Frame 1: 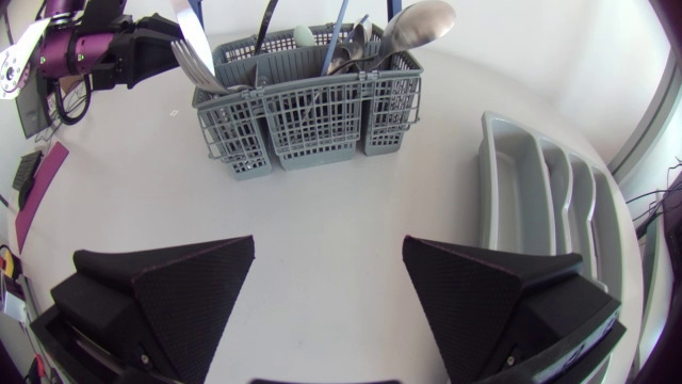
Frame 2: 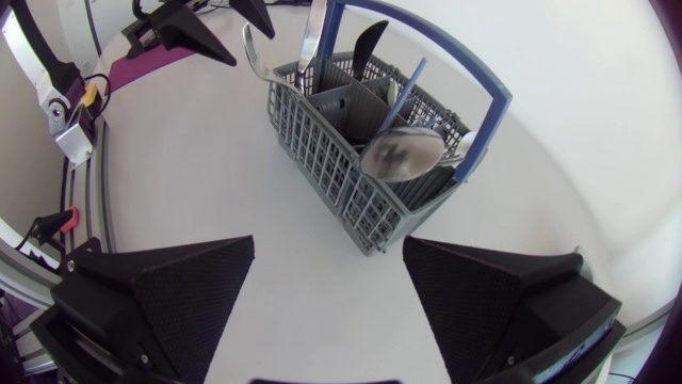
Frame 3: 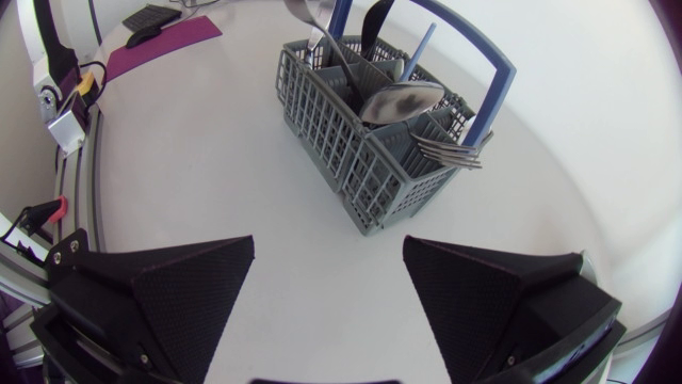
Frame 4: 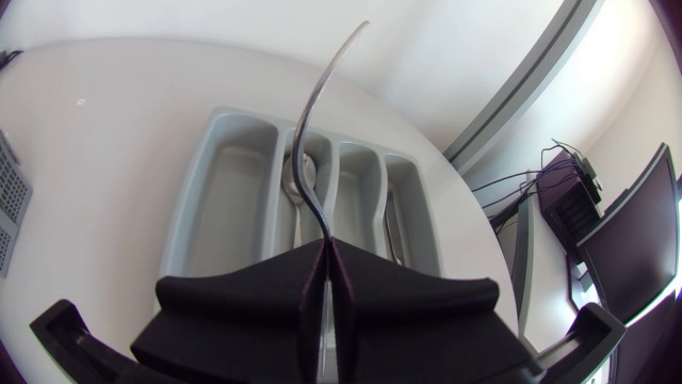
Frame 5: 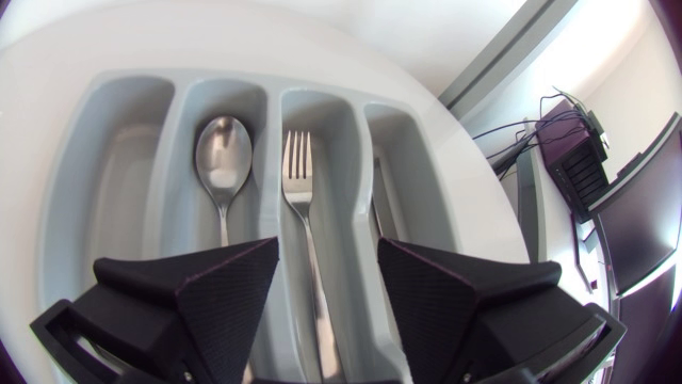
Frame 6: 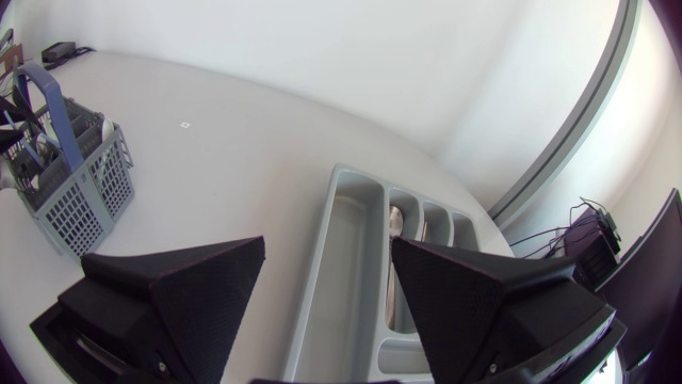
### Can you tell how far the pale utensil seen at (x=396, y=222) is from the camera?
The z-distance from the camera to the pale utensil seen at (x=396, y=222) is 38.0 centimeters.

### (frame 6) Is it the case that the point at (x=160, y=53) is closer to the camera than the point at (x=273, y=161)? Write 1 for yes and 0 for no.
0

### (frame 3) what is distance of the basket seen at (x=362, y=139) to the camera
In camera coordinates, the basket seen at (x=362, y=139) has a depth of 20.0 centimeters.

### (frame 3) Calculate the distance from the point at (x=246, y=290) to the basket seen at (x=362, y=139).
The point at (x=246, y=290) and the basket seen at (x=362, y=139) sit about 17.9 centimeters from each other.

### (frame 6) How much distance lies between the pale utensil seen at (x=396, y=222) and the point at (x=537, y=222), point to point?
The distance from the pale utensil seen at (x=396, y=222) to the point at (x=537, y=222) is 87.0 centimeters.

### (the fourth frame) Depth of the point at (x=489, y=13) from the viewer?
The camera sees the point at (x=489, y=13) at a depth of 40.9 centimeters.

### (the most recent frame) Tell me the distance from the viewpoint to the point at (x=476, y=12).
The distance from the camera to the point at (x=476, y=12) is 41.6 centimeters.

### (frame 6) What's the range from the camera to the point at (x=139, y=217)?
The distance between the camera and the point at (x=139, y=217) comes out to 25.0 centimeters.

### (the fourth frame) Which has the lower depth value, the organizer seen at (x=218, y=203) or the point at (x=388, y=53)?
Measured from the camera, the closer of the organizer seen at (x=218, y=203) and the point at (x=388, y=53) is the organizer seen at (x=218, y=203).

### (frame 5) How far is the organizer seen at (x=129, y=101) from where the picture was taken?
From where the picture was taken, the organizer seen at (x=129, y=101) is about 12.6 centimeters away.

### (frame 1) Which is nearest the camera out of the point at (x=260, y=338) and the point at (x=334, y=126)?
Of the point at (x=334, y=126) and the point at (x=260, y=338), the one nearer the lens is the point at (x=260, y=338).

